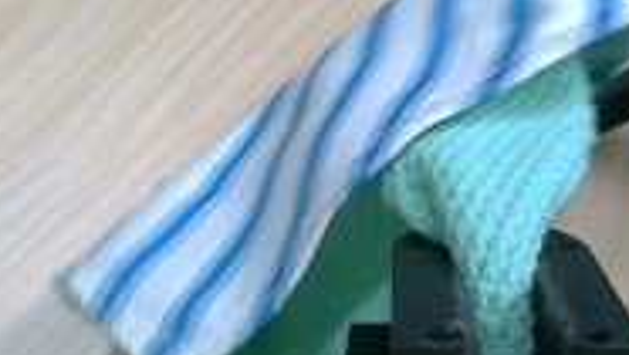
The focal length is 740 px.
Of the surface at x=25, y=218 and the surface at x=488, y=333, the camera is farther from the surface at x=25, y=218.
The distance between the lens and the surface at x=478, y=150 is 106 mm.
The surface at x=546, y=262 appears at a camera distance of 92 mm.
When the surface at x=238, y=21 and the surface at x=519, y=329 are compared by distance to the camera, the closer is the surface at x=519, y=329.
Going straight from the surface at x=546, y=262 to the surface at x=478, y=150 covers 21 mm.
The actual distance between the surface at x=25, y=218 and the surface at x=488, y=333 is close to 161 mm.
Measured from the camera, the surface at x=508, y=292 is 90 mm away.
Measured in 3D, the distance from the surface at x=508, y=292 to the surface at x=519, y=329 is 5 mm.
